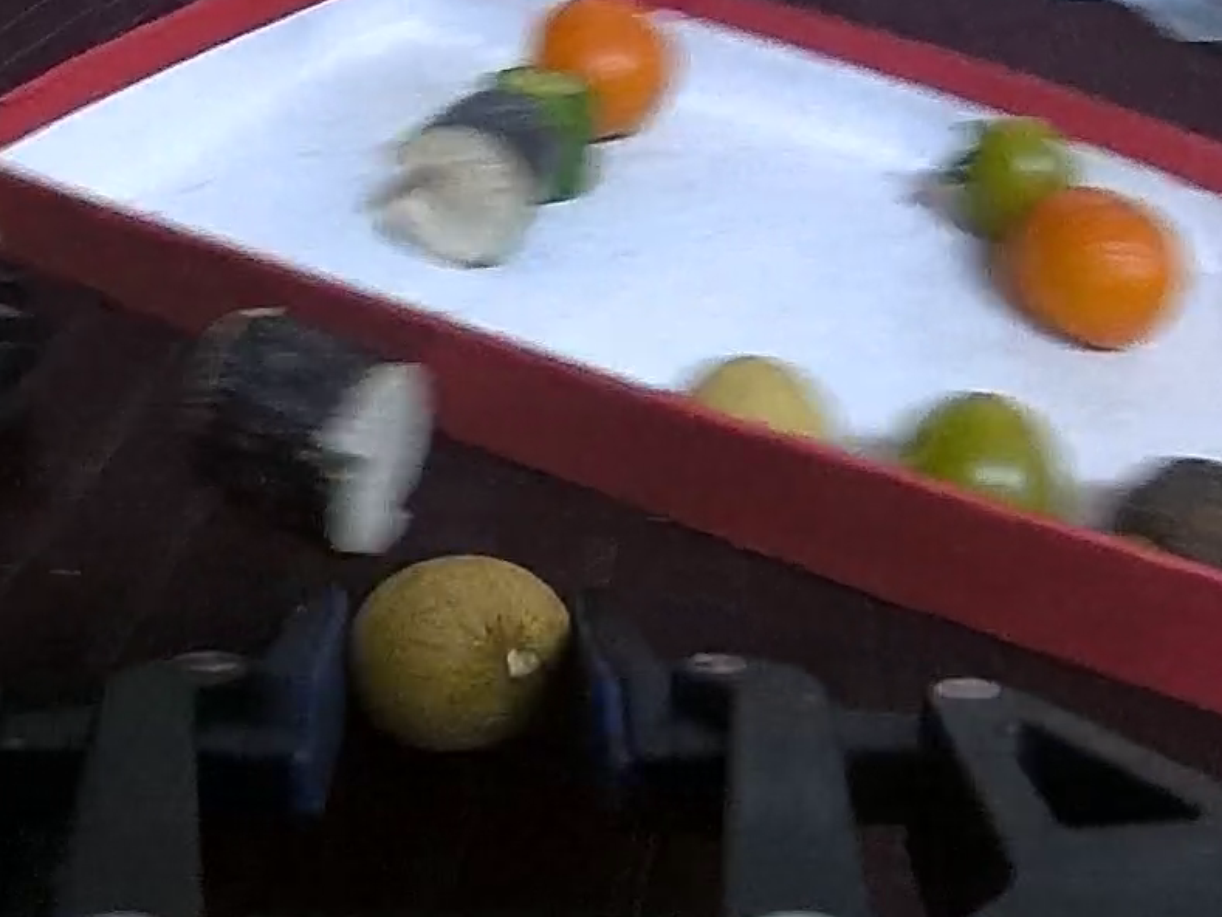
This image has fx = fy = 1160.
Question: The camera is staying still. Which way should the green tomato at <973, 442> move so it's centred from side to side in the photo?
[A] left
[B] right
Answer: [A] left

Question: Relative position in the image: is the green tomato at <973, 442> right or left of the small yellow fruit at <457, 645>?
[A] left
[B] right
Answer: [B] right

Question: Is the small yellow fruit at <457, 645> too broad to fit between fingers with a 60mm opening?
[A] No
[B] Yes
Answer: [A] No

